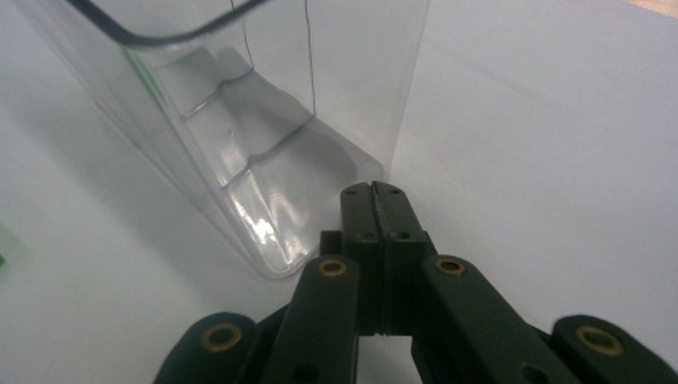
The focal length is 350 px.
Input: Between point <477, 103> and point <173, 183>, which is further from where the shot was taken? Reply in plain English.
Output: It's point <477, 103>.
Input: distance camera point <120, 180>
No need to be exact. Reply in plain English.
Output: It's roughly 130 mm from the lens.
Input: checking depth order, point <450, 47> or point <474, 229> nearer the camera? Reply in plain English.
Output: Looks like point <474, 229>.
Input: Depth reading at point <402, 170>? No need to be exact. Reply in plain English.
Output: Maybe 133 mm.
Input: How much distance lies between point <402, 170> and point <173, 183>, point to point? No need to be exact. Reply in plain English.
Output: I'd say 83 mm.
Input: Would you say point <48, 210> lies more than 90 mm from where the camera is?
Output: yes
